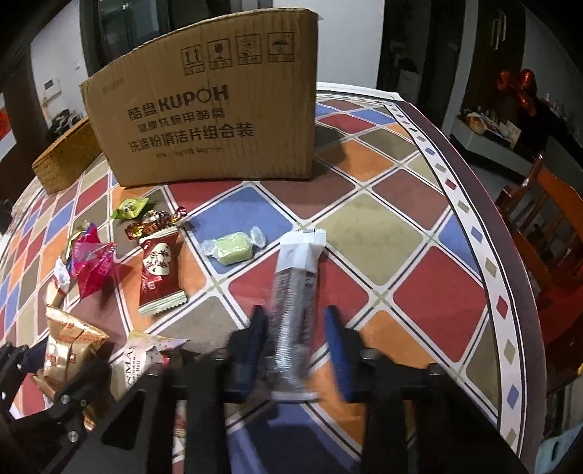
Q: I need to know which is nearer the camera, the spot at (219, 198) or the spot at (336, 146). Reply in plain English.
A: The nearer to the camera, of the spot at (219, 198) and the spot at (336, 146), is the spot at (219, 198).
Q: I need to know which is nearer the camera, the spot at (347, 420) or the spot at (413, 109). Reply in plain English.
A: The nearer to the camera, of the spot at (347, 420) and the spot at (413, 109), is the spot at (347, 420).
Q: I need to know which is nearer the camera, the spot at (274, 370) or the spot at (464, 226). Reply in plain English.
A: The nearer to the camera, of the spot at (274, 370) and the spot at (464, 226), is the spot at (274, 370).
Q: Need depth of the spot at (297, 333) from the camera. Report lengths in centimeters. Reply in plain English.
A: Along the camera's viewing axis, the spot at (297, 333) is 10.5 cm out.
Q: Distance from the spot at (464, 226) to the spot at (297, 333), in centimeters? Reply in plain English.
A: Straight-line distance, the spot at (297, 333) to the spot at (464, 226): 18.3 cm.
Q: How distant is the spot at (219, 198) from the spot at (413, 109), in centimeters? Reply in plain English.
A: Straight-line distance, the spot at (413, 109) to the spot at (219, 198): 45.2 cm.
